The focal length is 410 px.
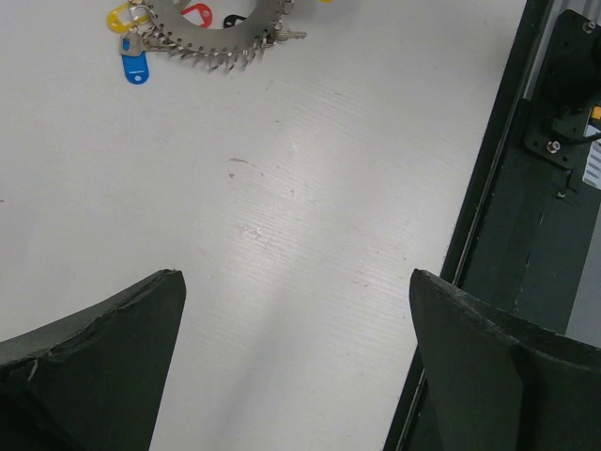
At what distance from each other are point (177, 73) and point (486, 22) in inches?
14.13

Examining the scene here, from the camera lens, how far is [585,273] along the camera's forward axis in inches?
17.68

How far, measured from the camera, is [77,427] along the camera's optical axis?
0.257 ft

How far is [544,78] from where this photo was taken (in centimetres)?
47.3

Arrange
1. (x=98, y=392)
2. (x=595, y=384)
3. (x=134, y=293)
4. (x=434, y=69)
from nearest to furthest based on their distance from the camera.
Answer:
(x=595, y=384) → (x=98, y=392) → (x=134, y=293) → (x=434, y=69)

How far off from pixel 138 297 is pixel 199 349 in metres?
0.277

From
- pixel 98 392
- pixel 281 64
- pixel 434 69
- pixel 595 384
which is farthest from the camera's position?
pixel 434 69

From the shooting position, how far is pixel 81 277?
35.8 cm

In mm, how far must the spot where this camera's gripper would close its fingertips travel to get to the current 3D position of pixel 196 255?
248

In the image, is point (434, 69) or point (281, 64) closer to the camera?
point (281, 64)

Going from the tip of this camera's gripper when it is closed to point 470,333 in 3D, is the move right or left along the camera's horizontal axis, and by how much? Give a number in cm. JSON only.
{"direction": "right", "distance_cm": 4.2}

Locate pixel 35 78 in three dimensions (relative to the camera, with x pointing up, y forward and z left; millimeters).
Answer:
(137, 378, 248)

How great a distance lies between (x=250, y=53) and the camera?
1.373ft

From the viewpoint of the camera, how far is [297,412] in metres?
0.373

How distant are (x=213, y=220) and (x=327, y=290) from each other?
5.04 inches

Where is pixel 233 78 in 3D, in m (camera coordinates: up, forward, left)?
(0.148, 0.411, 0.068)

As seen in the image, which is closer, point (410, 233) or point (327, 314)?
point (327, 314)

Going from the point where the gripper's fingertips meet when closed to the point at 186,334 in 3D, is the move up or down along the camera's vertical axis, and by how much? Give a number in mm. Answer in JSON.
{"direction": "down", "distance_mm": 79}

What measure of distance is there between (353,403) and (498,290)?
0.630 feet

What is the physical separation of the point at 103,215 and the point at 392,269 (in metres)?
0.279

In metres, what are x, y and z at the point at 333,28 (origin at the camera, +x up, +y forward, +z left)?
(0.212, 0.439, -0.036)

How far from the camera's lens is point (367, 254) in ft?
1.338

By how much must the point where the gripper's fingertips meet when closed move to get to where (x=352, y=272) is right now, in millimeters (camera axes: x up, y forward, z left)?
(-26, 253, -53)

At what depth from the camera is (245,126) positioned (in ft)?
1.331

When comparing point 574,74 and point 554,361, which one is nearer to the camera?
point 554,361

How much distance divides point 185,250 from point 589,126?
47.8 cm

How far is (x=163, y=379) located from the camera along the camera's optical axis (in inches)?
5.03
